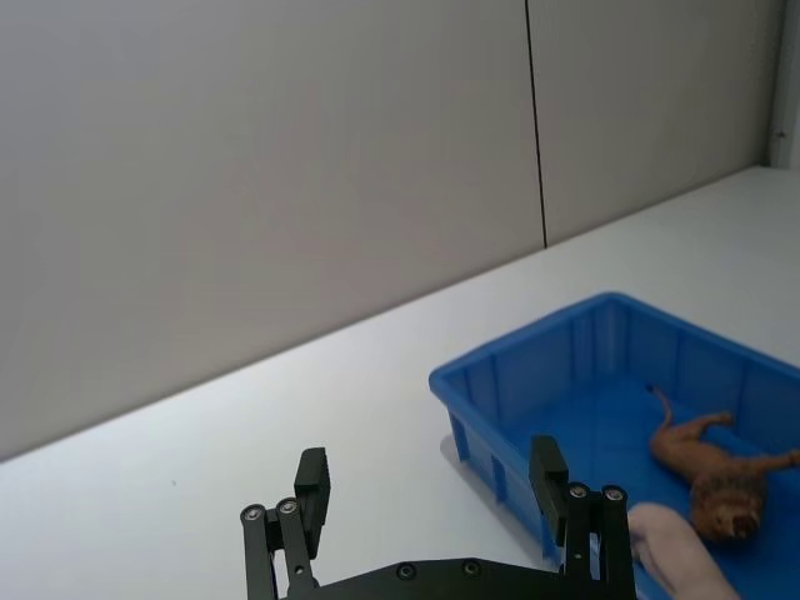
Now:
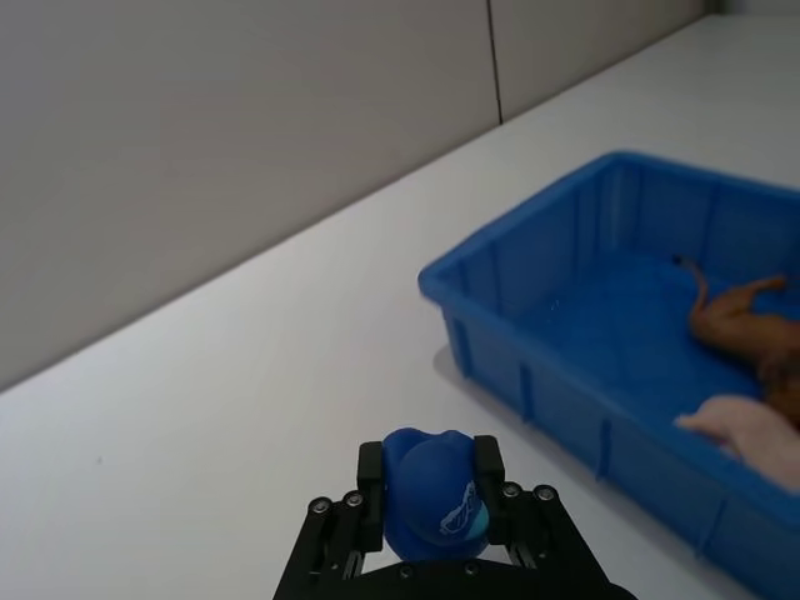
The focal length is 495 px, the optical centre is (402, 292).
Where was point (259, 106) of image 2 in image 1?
[339, 224]
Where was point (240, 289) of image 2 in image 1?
[302, 364]
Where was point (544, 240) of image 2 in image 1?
[540, 358]
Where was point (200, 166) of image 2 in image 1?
[288, 265]
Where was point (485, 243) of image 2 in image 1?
[486, 355]
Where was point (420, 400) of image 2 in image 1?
[423, 475]
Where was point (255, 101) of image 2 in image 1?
[337, 220]
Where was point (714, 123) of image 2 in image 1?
[729, 270]
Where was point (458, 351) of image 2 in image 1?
[456, 439]
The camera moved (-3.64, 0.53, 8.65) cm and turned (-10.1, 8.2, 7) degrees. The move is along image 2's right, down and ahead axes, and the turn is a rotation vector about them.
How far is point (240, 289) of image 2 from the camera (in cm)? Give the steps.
In image 1: (302, 364)
Lens distortion: small
With the camera's turn undone = (302, 364) rotated by (10.1, -8.2, -7) degrees = (232, 294)
Shift in x = 232 - 240 = -8 px, too small to triangulate
Depth ~ 42.5 cm
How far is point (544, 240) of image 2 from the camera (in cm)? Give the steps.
In image 1: (540, 358)
Lens distortion: small
With the camera's turn undone = (540, 358) rotated by (10.1, -8.2, -7) degrees = (467, 257)
Shift in x = 467 - 544 = -77 px
Pixels from centre = 467 - 402 = 65 px
Depth = (focal length * move right - pixels from centre * move ahead) / shift = (495 * (-3.64) - 65 * 8.65) / (-77) = (-1801.8 - 562.25) / (-77) = -2364.05 / (-77) = 30.7 cm
